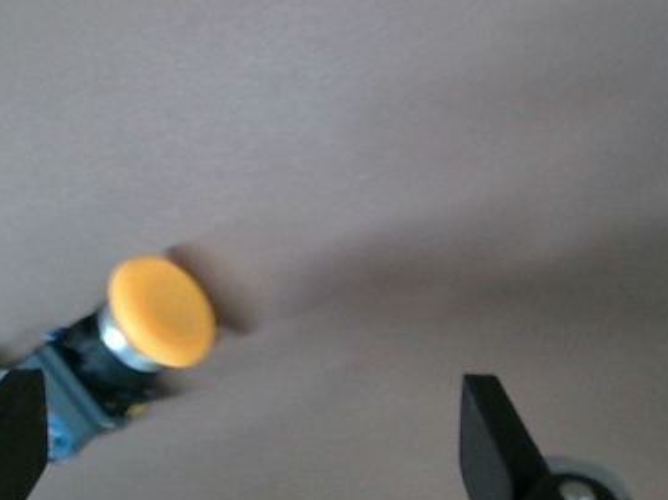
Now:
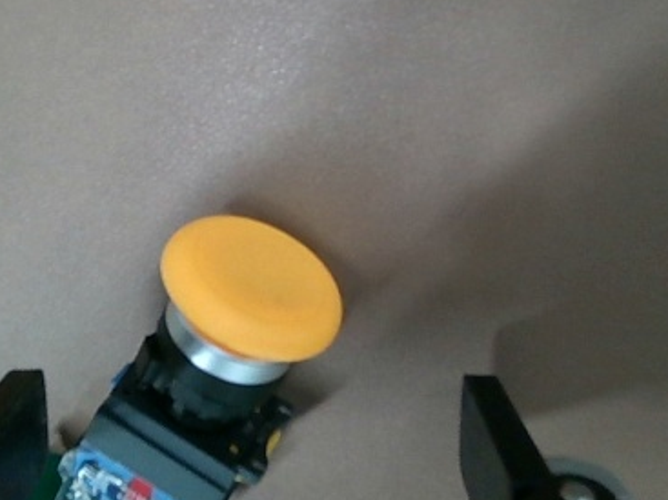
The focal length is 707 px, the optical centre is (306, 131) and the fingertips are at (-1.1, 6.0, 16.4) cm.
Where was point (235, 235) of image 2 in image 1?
[160, 277]
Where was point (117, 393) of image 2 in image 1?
[50, 345]
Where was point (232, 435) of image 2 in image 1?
[115, 396]
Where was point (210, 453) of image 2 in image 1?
[97, 403]
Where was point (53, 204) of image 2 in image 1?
[45, 206]
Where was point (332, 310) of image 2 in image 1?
[205, 340]
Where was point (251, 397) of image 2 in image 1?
[135, 378]
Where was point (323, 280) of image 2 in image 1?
[205, 320]
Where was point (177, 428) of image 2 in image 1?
[81, 379]
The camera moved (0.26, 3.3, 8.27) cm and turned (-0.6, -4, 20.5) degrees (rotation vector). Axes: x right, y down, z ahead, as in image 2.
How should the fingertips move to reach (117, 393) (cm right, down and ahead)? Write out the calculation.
In image 1: (50, 345)
Lens distortion: small
Corrected for the turn = (50, 345) rotated by (0.6, 4, -20.5) degrees = (191, 399)
Shift in x = 191 - 117 = 74 px
Pixels from centre = 191 - 306 = -115 px
Depth = (focal length · move right - pixels from centre · move ahead) / shift = (707 · 0.26 - (-115) · 8.27) / 74 = (183.82 - (-951.05)) / 74 = 1134.87 / 74 = 15.3 cm
Right of the camera = (x - centre x) · depth / focal length = (117 - 306) · 15.3 / 707 = -4.1 cm
Down from the camera = (y - centre y) · depth / focal length = (393 - 131) · 15.3 / 707 = 5.7 cm
Offset = (right, down, depth) - fingertips = (-4.1, 5.7, 15.3) - (-1.1, 6.0, 16.4) = (-3.0, -0.3, -1.1) cm
Would the fingertips close on that exact spot? maybe
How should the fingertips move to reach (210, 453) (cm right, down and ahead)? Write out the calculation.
In image 1: (97, 403)
Lens distortion: small
Corrected for the turn = (97, 403) rotated by (0.6, 4, -20.5) degrees = (254, 438)
Shift in x = 254 - 210 = 44 px
Pixels from centre = 254 - 306 = -52 px
Depth = (focal length · move right - pixels from centre · move ahead) / shift = (707 · 0.26 - (-52) · 8.27) / 44 = (183.82 - (-430.04)) / 44 = 613.86 / 44 = 14.0 cm
Right of the camera = (x - centre x) · depth / focal length = (210 - 306) · 14.0 / 707 = -1.9 cm
Down from the camera = (y - centre y) · depth / focal length = (453 - 131) · 14.0 / 707 = 6.4 cm
Offset = (right, down, depth) - fingertips = (-1.9, 6.4, 14.0) - (-1.1, 6.0, 16.4) = (-0.8, 0.4, -2.4) cm
Would the fingertips close on that exact spot? yes
